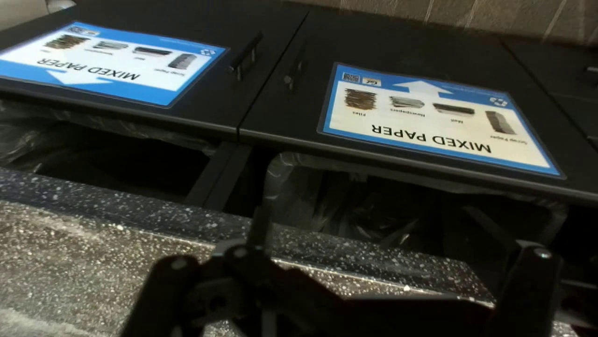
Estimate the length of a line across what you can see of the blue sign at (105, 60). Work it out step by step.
Physical span ≈ 26.8 cm
Edge pixels: (16, 45), (197, 77)
Apparent span = √((197 - 16)² + (77 - 45)²) = 184 px
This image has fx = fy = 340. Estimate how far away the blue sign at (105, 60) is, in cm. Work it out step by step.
Distance = focal length · physical span / apparent span = 340 · 26.8 / 184 = 49.5 cm
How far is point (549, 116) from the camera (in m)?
0.51
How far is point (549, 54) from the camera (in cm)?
75.2
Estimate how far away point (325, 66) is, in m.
0.56
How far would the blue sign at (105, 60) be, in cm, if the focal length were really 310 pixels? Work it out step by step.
Distance = focal length · physical span / apparent span = 310 · 26.8 / 184 = 45.2 cm
